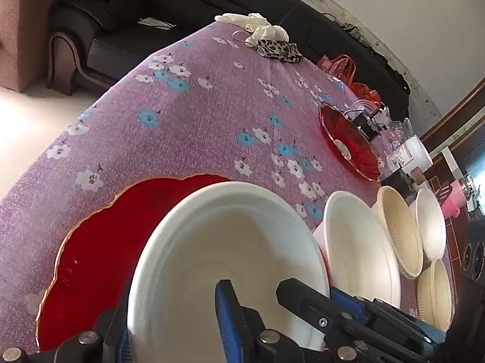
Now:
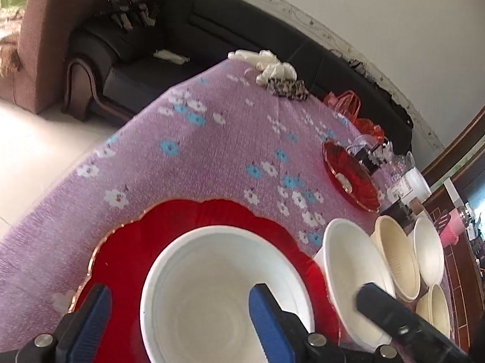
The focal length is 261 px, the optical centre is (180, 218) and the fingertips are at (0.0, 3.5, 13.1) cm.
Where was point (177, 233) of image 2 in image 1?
[158, 218]
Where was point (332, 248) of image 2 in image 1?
[332, 223]
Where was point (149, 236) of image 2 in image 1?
[123, 224]
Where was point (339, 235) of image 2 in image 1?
[340, 208]
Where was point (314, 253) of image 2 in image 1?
[313, 227]
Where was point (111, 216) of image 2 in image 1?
[83, 201]
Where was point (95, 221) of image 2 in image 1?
[66, 208]
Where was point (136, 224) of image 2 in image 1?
[108, 211]
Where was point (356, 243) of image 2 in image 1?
[357, 217]
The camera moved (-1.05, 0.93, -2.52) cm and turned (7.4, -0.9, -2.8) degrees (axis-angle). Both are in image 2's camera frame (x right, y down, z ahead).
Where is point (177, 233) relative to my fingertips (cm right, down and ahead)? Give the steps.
In image 1: (158, 218)
Lens distortion: small
Corrected for the turn = (158, 218) rotated by (-7.4, 0.9, 2.8) degrees = (161, 251)
Parallax in y = 251 - 233 = 18 px
Pixels from centre = 251 - 218 = 33 px
Depth = (focal length · move down - pixels from centre · move ahead) / parallax = (261 · 0.93 - 33 · (-2.52)) / 18 = (242.73 - (-83.16)) / 18 = 325.89 / 18 = 18.1 cm
Right of the camera = (x - centre x) · depth / focal length = (177 - 180) · 18.1 / 261 = -0.2 cm
Down from the camera = (y - centre y) · depth / focal length = (233 - 218) · 18.1 / 261 = 1.0 cm
Offset = (right, down, depth) - fingertips = (-0.2, 1.0, 18.1) - (0.0, 3.5, 13.1) = (-0.2, -2.5, 5.0) cm
Between the fingers? no
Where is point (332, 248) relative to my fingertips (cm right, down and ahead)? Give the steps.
In image 1: (332, 223)
Lens distortion: too large to triangulate
Estimated depth ≈ 23.4 cm
Right of the camera ≈ 15.5 cm
Down from the camera ≈ 3.1 cm
Offset = (right, down, depth) - fingertips = (15.5, 3.1, 23.4) - (0.0, 3.5, 13.1) = (15.5, -0.4, 10.3) cm
Between the fingers? no
